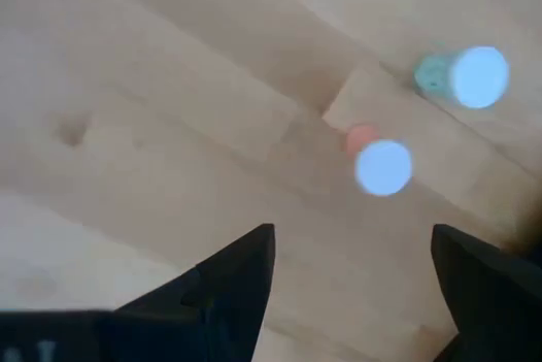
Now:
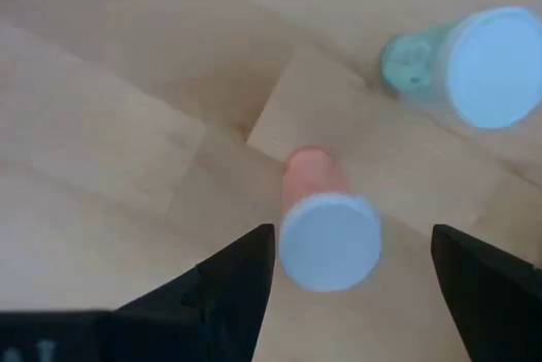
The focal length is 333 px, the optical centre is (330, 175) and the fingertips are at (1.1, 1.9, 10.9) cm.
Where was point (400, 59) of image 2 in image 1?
[425, 71]
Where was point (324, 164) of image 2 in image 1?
[372, 134]
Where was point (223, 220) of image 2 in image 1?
[301, 169]
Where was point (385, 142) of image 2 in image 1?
[412, 124]
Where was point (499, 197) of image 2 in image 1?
[487, 170]
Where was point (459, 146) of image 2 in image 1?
[461, 130]
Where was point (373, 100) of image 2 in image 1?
[405, 95]
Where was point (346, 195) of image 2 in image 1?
[393, 141]
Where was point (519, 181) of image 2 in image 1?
[503, 159]
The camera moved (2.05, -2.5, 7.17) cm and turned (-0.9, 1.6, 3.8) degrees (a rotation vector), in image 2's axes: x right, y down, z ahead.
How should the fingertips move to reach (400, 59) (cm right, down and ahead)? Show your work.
Same point in image 1: (425, 71)
Lens distortion: small
Without the rotation = (425, 71) rotated by (0.9, -1.6, -3.8) degrees = (408, 60)
Shift in x = 408 - 400 = 8 px, too small to triangulate
Depth: about 12.3 cm
Right of the camera = (x - centre x) * depth / focal length = (400 - 330) * 12.3 / 333 = 2.6 cm
Down from the camera = (y - centre y) * depth / focal length = (59 - 175) * 12.3 / 333 = -4.3 cm
From the fingertips = (right, down, depth) - fingertips = (2.6, -4.3, 12.3) - (1.1, 1.9, 10.9) = (1.5, -6.2, 1.4) cm
Between the fingers? no
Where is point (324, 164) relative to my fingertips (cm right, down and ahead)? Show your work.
Same point in image 1: (372, 134)
Lens distortion: small
Without the rotation = (372, 134) rotated by (0.9, -1.6, -3.8) degrees = (360, 126)
Shift in y = 126 - 164 = -38 px
Pixels from centre = 126 - 175 = -49 px
Depth = (focal length * move down - pixels from centre * move ahead) / shift = (333 * (-2.5) - (-49) * 7.17) / (-38) = (-832.5 - (-351.33)) / (-38) = -481.17 / (-38) = 12.7 cm
Right of the camera = (x - centre x) * depth / focal length = (324 - 330) * 12.7 / 333 = -0.2 cm
Down from the camera = (y - centre y) * depth / focal length = (164 - 175) * 12.7 / 333 = -0.4 cm
From the fingertips = (right, down, depth) - fingertips = (-0.2, -0.4, 12.7) - (1.1, 1.9, 10.9) = (-1.3, -2.3, 1.8) cm
Between the fingers? no
